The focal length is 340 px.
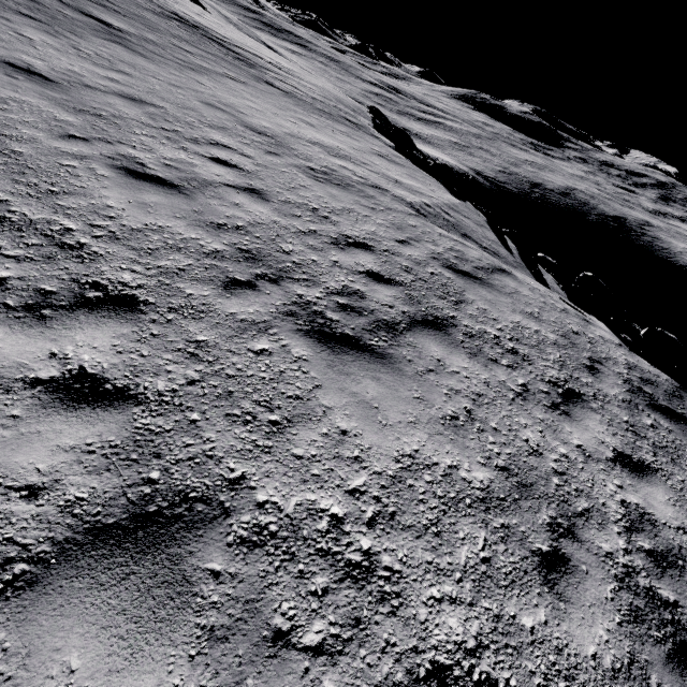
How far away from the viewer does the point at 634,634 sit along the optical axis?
104 inches

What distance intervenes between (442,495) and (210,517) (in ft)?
6.15

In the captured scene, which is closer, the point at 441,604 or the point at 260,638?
the point at 260,638

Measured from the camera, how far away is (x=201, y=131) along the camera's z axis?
25.4ft

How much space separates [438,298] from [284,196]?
3.54 m

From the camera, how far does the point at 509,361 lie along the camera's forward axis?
16.5 ft

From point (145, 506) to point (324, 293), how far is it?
10.4 ft

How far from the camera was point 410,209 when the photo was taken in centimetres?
905

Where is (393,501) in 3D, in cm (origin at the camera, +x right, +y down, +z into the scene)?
(40, 127, 276)

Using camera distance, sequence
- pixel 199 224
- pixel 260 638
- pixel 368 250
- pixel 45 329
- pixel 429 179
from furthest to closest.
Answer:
pixel 429 179, pixel 368 250, pixel 199 224, pixel 45 329, pixel 260 638

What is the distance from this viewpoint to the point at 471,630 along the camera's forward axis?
2.28m

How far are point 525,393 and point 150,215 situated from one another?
5.50m

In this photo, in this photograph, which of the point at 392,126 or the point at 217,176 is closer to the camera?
the point at 217,176

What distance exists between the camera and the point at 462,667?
2113 mm

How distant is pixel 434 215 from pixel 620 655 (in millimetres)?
9700

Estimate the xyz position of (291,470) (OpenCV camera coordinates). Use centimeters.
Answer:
(-40, 98, 265)

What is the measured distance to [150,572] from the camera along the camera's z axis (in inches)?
76.0

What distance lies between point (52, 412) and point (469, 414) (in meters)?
3.74

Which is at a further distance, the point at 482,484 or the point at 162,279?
the point at 162,279

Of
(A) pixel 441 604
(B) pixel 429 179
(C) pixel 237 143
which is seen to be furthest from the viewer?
(B) pixel 429 179

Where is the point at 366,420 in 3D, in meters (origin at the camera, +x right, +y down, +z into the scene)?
(0.22, 0.73, 3.28)

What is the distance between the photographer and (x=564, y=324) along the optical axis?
6.87 m

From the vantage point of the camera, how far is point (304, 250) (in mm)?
5316
